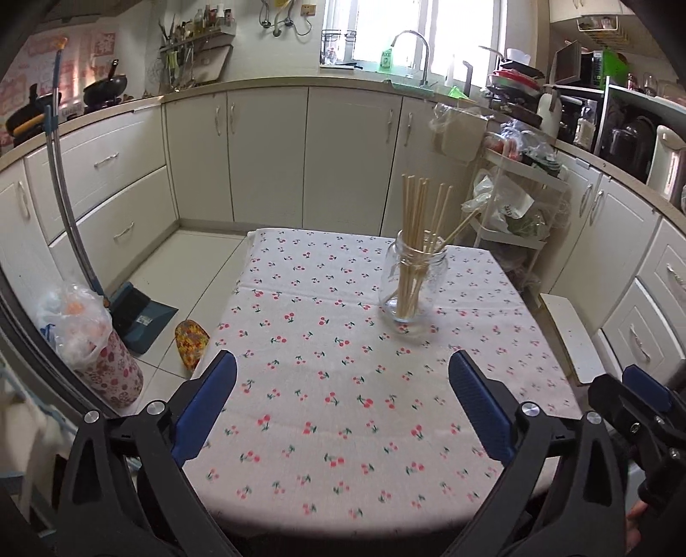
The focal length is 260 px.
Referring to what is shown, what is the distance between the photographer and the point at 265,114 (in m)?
0.92

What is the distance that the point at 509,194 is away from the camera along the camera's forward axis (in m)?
0.79

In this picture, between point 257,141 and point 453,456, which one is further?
point 257,141

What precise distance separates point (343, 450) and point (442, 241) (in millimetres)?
276

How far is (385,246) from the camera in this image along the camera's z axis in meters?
0.53

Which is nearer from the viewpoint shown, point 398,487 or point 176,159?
point 398,487

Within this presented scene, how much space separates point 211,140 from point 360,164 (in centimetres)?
70.1

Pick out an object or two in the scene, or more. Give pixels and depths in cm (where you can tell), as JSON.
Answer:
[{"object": "dustpan", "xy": [137, 312], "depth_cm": 68.6}, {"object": "clear glass jar", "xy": [413, 286]}, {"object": "bagged bin", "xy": [94, 347]}, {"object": "cherry-print cloth", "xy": [343, 386], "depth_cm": 28.1}]

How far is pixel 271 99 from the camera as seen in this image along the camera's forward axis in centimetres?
88.2

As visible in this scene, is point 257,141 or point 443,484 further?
point 257,141

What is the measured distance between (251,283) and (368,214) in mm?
880

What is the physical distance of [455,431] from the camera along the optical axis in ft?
0.78

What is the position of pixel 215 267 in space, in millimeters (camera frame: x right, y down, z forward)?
(-569, -52, 1103)

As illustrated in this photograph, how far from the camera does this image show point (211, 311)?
901 mm

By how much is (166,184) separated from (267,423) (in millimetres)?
1370

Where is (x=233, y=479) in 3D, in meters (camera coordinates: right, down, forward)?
(-0.099, 0.185, 0.176)

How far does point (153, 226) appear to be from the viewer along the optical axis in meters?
1.08

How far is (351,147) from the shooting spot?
3.258 ft
